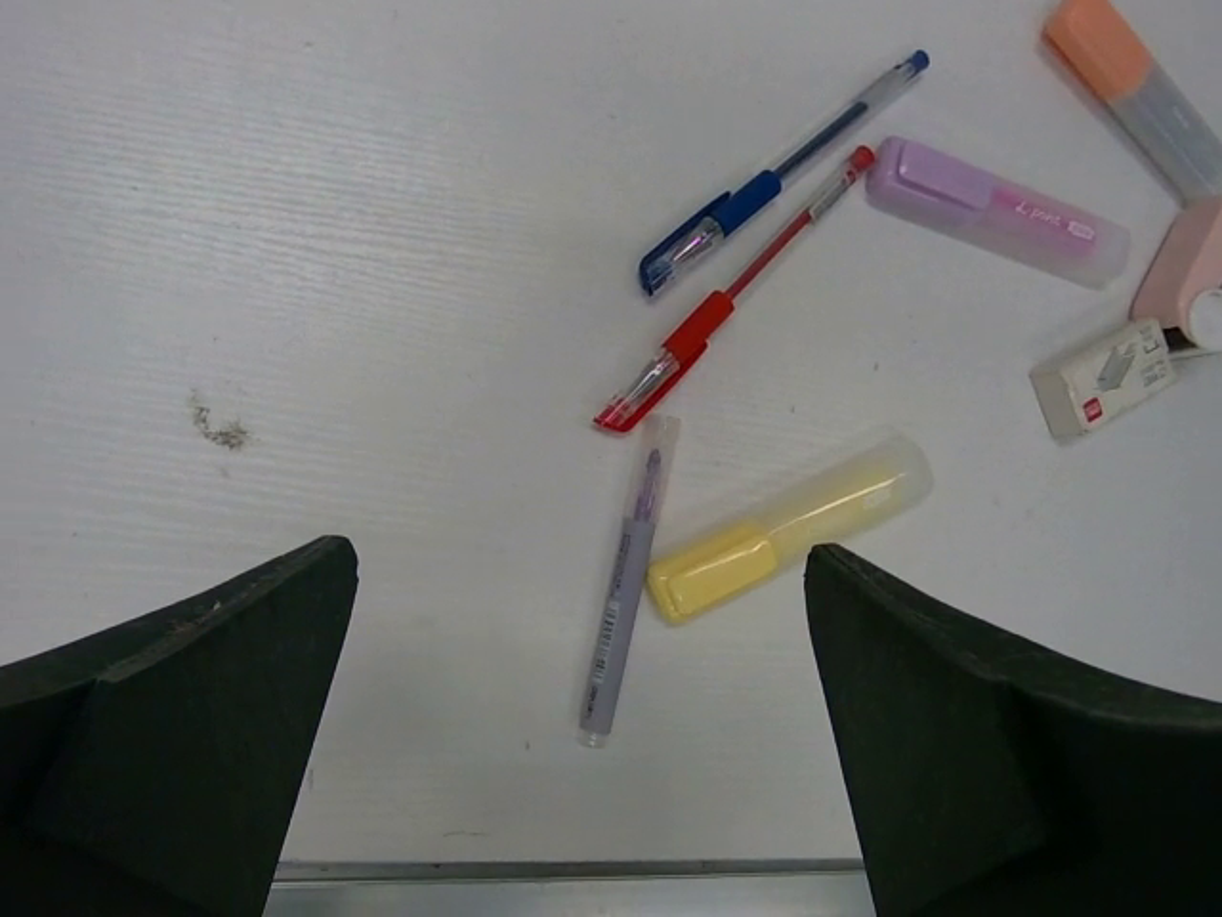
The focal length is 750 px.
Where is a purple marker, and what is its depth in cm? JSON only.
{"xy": [930, 190], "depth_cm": 27.8}
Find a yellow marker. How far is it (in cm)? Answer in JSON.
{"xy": [881, 482], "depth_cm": 29.0}
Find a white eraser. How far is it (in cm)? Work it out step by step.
Location: (1089, 386)
Endpoints: (1044, 409), (1168, 350)
Span in pixels = sqrt((1168 - 1044)^2 + (409 - 350)^2) = 137 px
Physical span ≈ 5.7 cm
Depth = focal length * physical span / span in pixels = 750 * 5.7 / 137 = 31.2 cm
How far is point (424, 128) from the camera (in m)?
0.250
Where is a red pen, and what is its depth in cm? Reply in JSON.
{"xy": [684, 344], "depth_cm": 26.4}
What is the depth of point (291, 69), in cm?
24.0
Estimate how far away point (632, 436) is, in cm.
26.7
